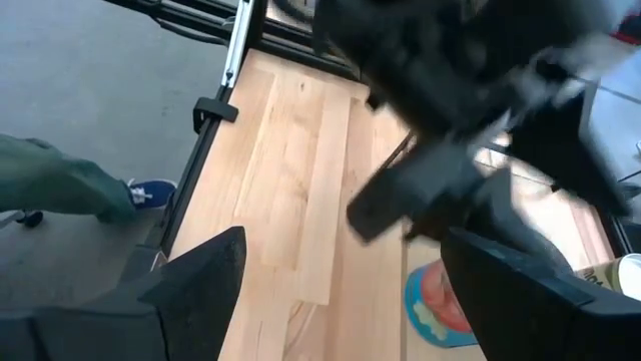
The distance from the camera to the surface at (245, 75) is 54 cm.
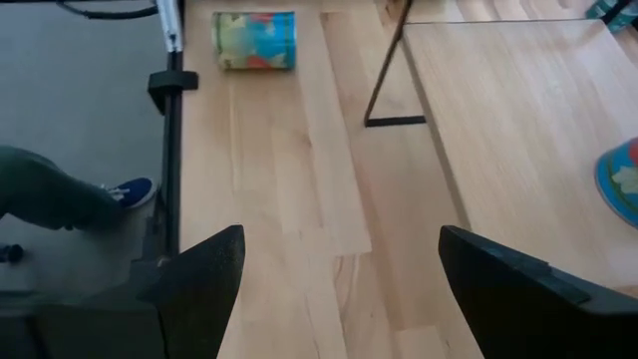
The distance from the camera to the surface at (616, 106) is 25 cm.
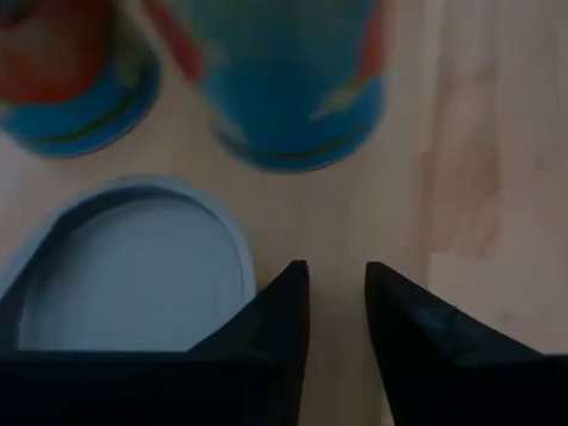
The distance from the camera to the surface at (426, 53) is 33 cm.
